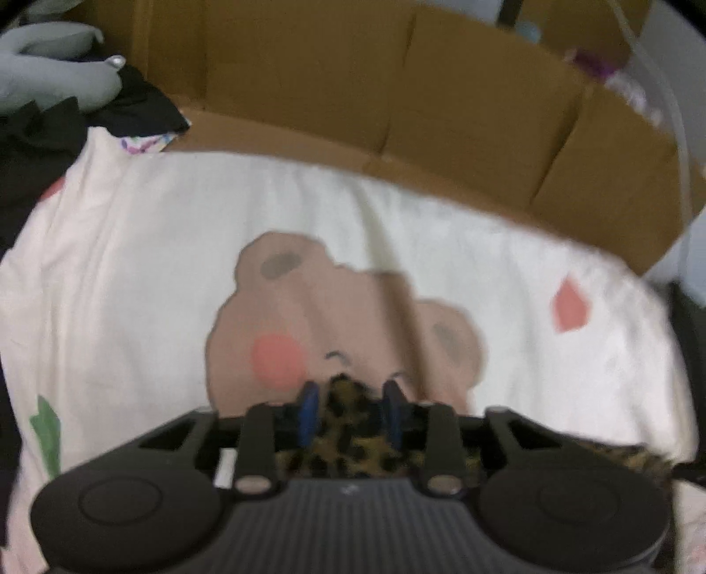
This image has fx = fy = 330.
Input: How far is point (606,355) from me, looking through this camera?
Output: About 25.6 centimeters.
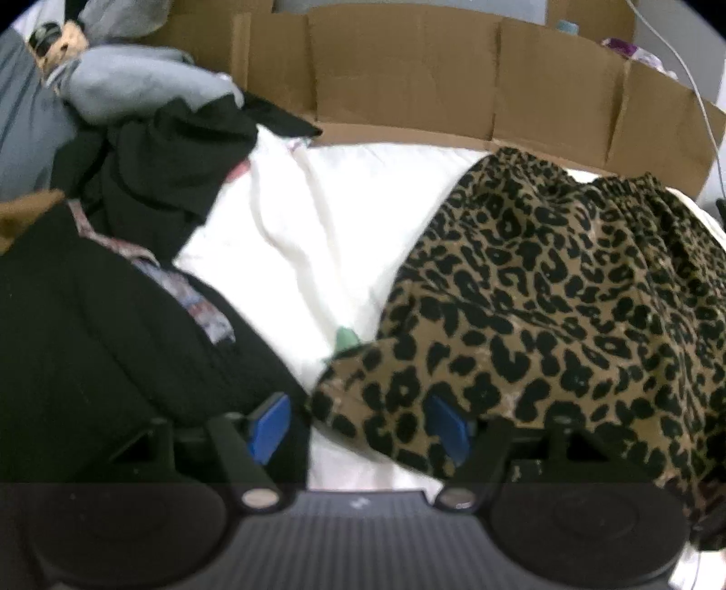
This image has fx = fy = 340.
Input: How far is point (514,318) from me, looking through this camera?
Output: About 18.6 centimeters.
